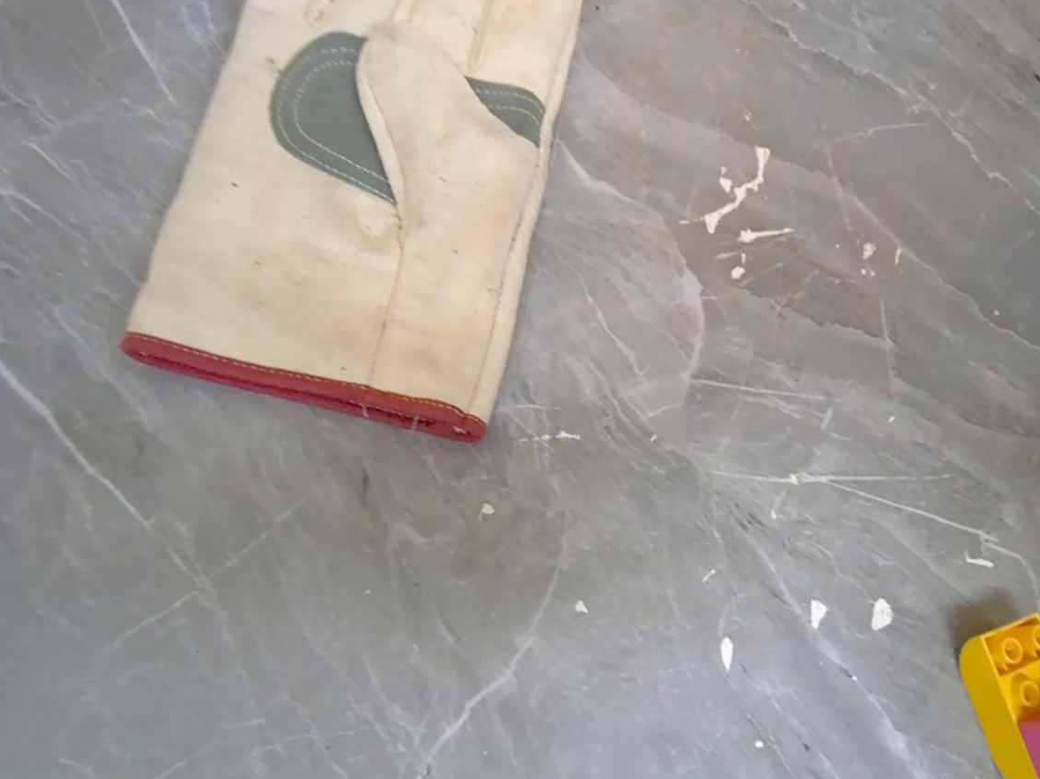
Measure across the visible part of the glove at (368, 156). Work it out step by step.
Actual size ≈ 13.2 cm
Edges: (206, 117), (540, 199)
Size in pixels = √((540 - 206)² + (199 - 117)²) = 344 px
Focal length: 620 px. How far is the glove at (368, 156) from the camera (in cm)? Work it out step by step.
Depth = focal length · actual size / size in pixels = 620 · 13.2 / 344 = 23.8 cm
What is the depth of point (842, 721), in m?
0.246
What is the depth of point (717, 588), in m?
0.249
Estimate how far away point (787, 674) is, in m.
0.246
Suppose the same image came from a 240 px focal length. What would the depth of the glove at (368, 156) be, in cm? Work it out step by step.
Depth = focal length · actual size / size in pixels = 240 · 13.2 / 344 = 9.2 cm
